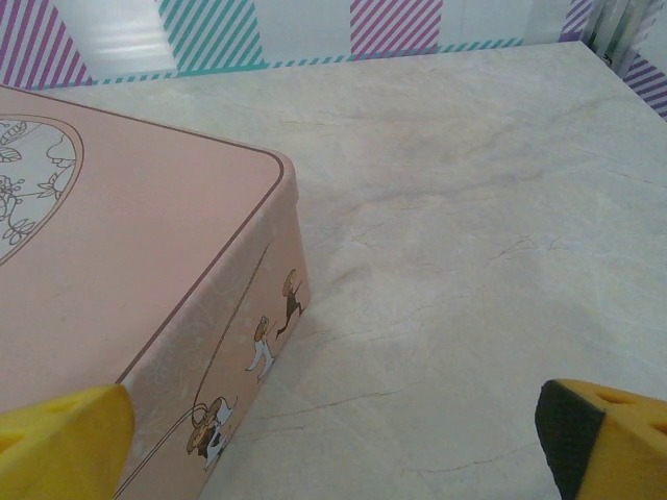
lateral/vertical alignment correction for the pink box at column 153, row 276
In cm, please. Count left and up as positive.
Answer:
(+5.4, +1.2)
How far does the hand have to reach forward to get level with the pink box at column 153, row 276, in cm?
Answer:
3.8
